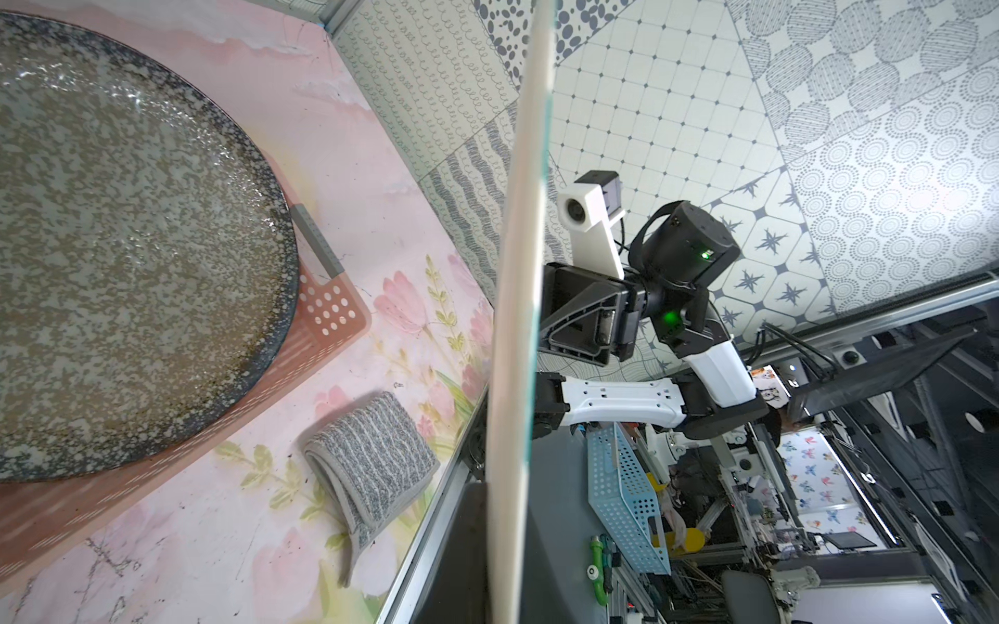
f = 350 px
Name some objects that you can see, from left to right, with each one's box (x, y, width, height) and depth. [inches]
- gray folded cloth: [303, 392, 137, 192], 15.0 in
- blue plastic basket: [587, 423, 84, 152], 29.2 in

